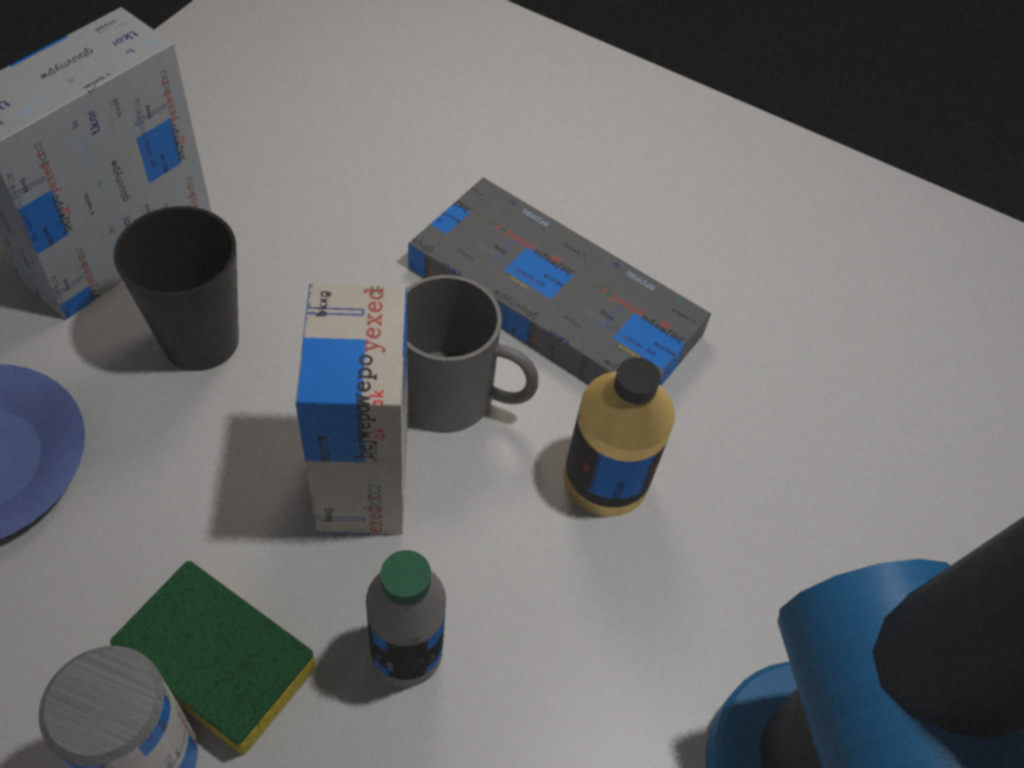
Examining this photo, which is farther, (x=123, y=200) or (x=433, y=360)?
(x=123, y=200)

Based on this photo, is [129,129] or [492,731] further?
[129,129]

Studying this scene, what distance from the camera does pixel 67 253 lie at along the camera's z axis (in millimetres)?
816

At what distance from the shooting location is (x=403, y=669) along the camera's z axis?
68.0 centimetres

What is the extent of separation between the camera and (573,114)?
1052mm

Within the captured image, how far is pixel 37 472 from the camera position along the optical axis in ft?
2.537

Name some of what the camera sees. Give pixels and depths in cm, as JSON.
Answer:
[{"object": "box", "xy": [355, 406], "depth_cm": 62.9}, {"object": "bottle", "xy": [406, 619], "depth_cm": 62.6}]

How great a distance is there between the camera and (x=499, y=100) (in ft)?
3.462

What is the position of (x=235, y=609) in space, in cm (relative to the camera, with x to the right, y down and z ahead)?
(-18.7, 15.2, 70.0)

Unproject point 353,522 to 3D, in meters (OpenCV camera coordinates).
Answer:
(-0.116, 0.101, 0.756)

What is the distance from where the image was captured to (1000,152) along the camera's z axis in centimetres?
213.6

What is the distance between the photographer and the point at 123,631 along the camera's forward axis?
68.6 cm

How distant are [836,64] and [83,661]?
6.899 feet

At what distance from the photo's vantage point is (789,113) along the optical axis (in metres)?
2.152

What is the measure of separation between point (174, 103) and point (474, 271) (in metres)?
0.273

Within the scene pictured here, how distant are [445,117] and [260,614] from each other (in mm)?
548

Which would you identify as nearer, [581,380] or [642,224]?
[581,380]

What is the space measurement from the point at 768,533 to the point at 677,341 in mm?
172
